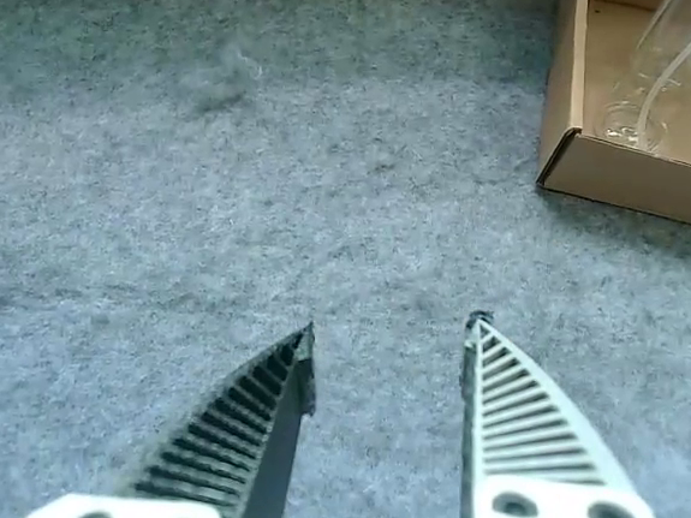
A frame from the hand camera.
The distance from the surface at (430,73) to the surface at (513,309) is 14.2 centimeters.
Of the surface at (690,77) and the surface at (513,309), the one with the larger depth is the surface at (690,77).
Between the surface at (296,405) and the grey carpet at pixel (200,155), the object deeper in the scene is the grey carpet at pixel (200,155).
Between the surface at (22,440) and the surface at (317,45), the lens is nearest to the surface at (22,440).
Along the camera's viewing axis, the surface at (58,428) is 20.8 centimeters out.
